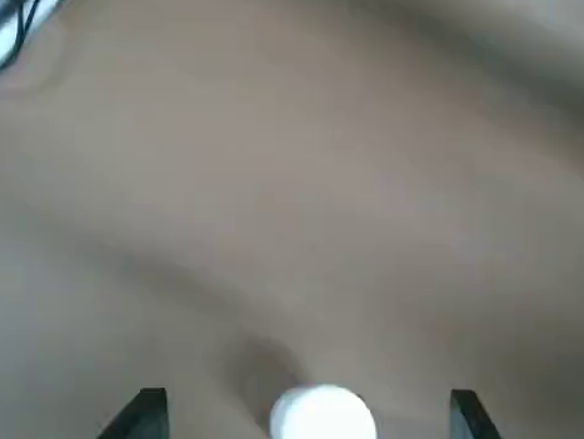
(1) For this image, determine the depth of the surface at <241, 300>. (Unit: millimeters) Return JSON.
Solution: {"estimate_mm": 489}
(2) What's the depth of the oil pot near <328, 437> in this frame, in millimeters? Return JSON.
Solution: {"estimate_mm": 285}
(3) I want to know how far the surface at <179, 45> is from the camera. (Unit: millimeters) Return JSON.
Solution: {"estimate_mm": 601}
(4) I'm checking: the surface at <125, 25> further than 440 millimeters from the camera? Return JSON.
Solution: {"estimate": true}
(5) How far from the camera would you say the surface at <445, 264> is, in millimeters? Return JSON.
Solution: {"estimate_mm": 526}
